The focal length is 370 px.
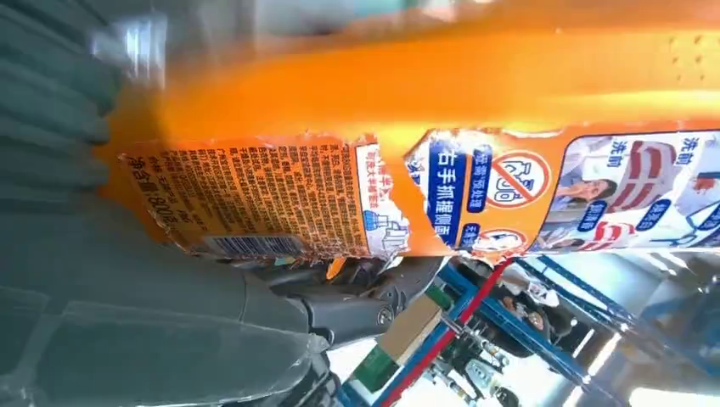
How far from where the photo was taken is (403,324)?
1122 millimetres
